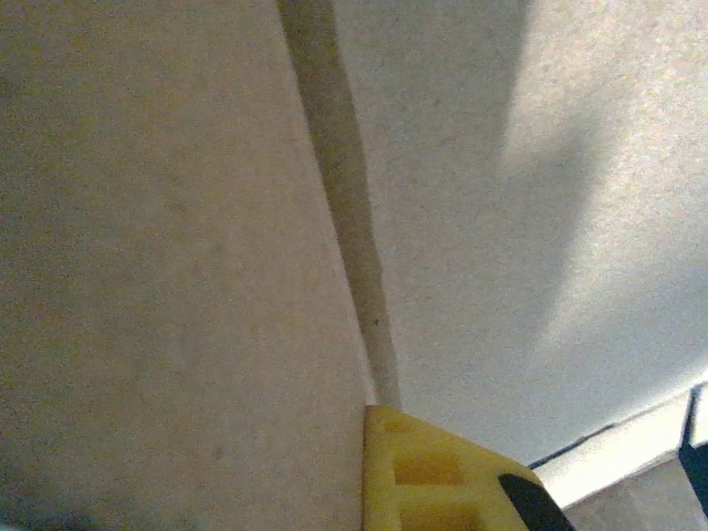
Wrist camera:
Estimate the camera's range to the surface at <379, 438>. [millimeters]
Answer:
approximately 75 millimeters
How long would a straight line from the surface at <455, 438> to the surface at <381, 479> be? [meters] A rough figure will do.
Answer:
approximately 0.02 meters
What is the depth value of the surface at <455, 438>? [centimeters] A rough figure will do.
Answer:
approximately 7 centimeters
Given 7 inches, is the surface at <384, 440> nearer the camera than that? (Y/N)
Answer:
Y
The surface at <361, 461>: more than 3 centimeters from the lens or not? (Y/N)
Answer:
Y
